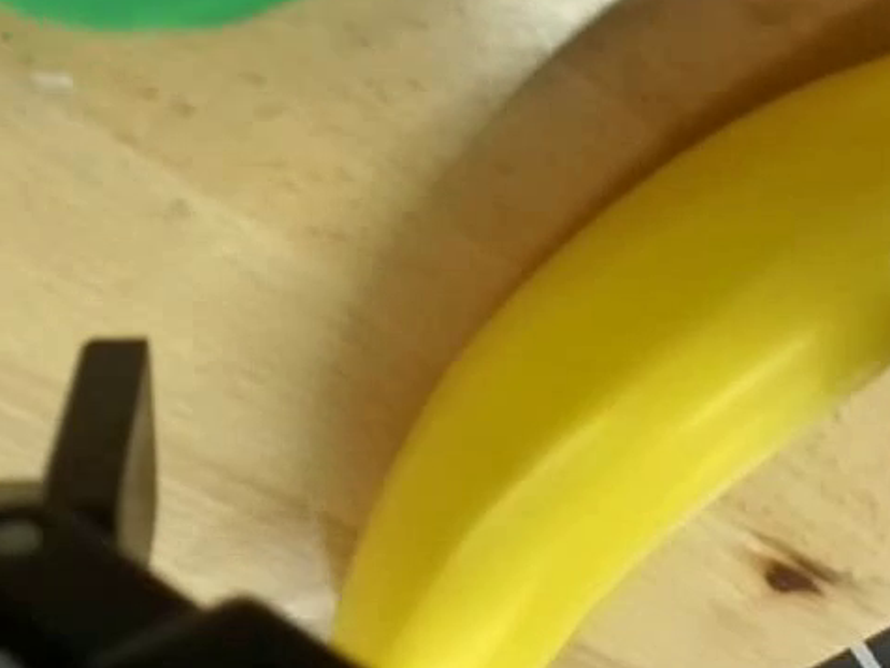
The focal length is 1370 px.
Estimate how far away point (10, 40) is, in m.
0.166
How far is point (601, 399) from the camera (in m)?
0.155
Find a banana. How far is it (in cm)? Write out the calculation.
Location: (823, 231)
Endpoints: (667, 165), (846, 395)
Span in pixels = sqrt((846 - 667)^2 + (395 - 165)^2) = 291 px
Physical span ≈ 3.3 cm
Depth = focal length * physical span / span in pixels = 1370 * 3.3 / 291 = 15.5 cm
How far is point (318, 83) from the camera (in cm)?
17.0
